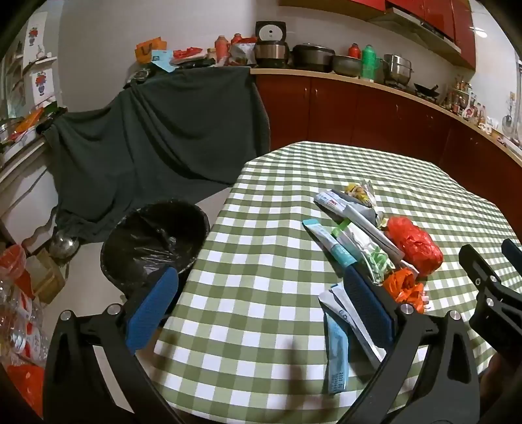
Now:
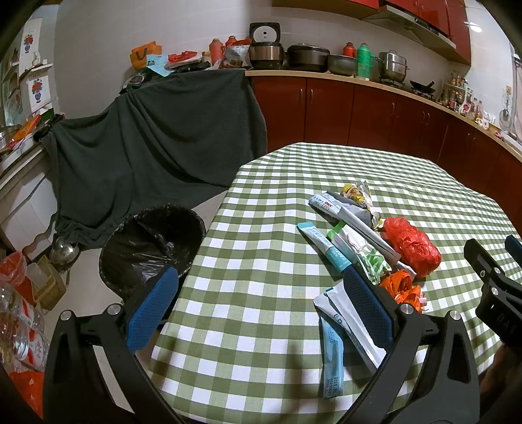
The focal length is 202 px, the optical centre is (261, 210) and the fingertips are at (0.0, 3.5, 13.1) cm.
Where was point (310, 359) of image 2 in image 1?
[315, 355]
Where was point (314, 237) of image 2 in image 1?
[319, 234]
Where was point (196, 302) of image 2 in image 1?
[201, 296]
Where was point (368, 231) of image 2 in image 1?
[372, 229]
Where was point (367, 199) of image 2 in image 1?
[372, 198]
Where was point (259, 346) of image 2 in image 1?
[264, 342]
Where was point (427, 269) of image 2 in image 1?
[429, 268]
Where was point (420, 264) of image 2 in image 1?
[423, 263]
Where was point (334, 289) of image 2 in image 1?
[339, 285]
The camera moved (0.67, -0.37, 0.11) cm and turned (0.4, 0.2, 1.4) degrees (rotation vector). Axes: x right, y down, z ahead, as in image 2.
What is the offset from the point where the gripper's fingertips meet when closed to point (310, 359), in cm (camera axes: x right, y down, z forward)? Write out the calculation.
Match in image 1: (315, 355)
Lens distortion: too large to triangulate
Depth by eye: about 13.3 cm
Right of the camera: about 4.2 cm
Down from the camera: about 12.7 cm
From the fingertips = (right, down, depth) - fingertips = (4.2, 12.7, 13.3) - (0.0, 3.5, 13.1) = (4.2, 9.2, 0.2) cm
Between the fingers? no
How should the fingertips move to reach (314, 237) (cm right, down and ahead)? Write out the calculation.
Match in image 1: (319, 234)
Lens distortion: small
Without the rotation = (319, 234) rotated by (-0.4, -0.2, -1.4) degrees = (319, 234)
Parallax in x = 319 - 314 = 5 px, too small to triangulate
Depth by eye: about 22.9 cm
Right of the camera: about 6.2 cm
Down from the camera: about 3.1 cm
From the fingertips = (right, down, depth) - fingertips = (6.2, 3.1, 22.9) - (0.0, 3.5, 13.1) = (6.2, -0.4, 9.8) cm
Between the fingers? no
